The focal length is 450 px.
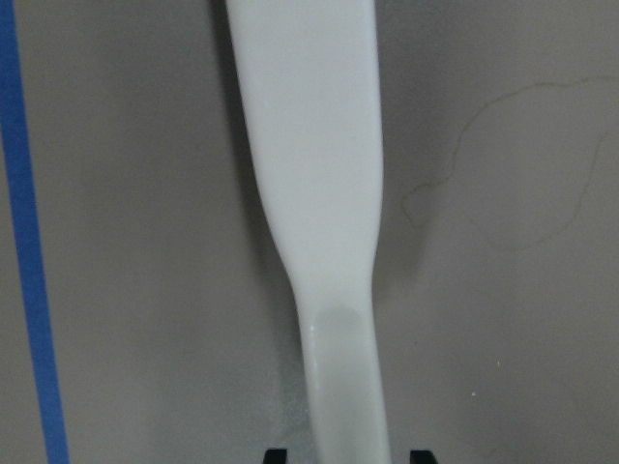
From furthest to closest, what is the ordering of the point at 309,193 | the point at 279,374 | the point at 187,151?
the point at 279,374 → the point at 187,151 → the point at 309,193

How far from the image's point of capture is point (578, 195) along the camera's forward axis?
191mm

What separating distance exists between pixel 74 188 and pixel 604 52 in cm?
21.7

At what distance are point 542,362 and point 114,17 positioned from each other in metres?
0.23

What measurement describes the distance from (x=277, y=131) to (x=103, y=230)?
0.09 meters

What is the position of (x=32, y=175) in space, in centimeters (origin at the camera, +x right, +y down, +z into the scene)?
(-11.0, -2.2, 17.6)

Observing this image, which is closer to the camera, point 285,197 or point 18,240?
point 285,197

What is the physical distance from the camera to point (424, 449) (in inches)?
8.78

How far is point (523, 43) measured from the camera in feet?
0.57

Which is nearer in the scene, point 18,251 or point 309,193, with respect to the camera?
point 309,193

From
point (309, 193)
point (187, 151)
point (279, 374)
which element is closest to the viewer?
point (309, 193)

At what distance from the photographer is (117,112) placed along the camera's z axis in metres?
0.17

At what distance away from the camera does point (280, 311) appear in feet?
0.65

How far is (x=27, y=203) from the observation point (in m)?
0.18

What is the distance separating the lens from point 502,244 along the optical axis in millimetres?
195

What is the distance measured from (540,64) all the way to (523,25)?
1.6 centimetres

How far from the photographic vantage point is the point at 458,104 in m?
0.18

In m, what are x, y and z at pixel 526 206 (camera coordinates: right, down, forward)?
(0.092, -0.010, 0.191)

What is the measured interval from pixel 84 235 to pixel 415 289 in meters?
0.14

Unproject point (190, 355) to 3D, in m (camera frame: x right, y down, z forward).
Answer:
(-0.054, 0.056, 0.202)

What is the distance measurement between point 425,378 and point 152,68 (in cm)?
17.9

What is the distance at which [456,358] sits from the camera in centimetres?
21.0
